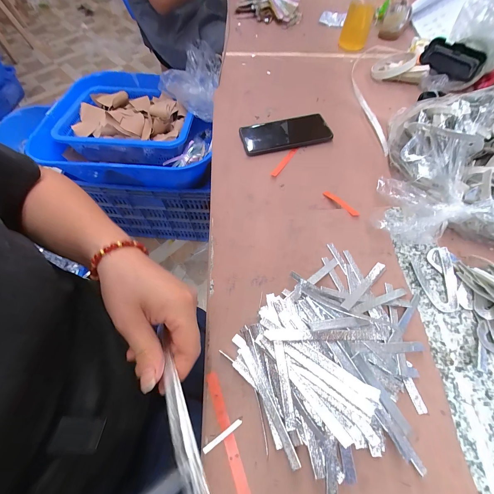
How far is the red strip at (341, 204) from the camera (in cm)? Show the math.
Edges: (324, 191), (358, 216)
Physical size across the line of sight ≈ 6.2 cm
Size in pixels = √((358 − 324)² + (216 − 191)²) = 42 px
Focal length ≈ 240 px
Depth = focal length × physical size ÷ size in pixels = 240 × 6.2 ÷ 42 = 35.4 cm
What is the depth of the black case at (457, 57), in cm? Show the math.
Edges: (424, 47), (481, 70)
Physical size across the line of sight ≈ 11.9 cm
Size in pixels = √((481 − 424)² + (70 − 47)²) = 61 px
Depth = focal length × physical size ÷ size in pixels = 240 × 11.9 ÷ 61 = 46.8 cm
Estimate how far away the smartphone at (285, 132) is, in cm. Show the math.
Edges: (242, 142), (328, 126)
Physical size across the line of sight ≈ 16.4 cm
Size in pixels = √((328 − 242)² + (142 − 126)²) = 87 px
Depth = focal length × physical size ÷ size in pixels = 240 × 16.4 ÷ 87 = 45.2 cm
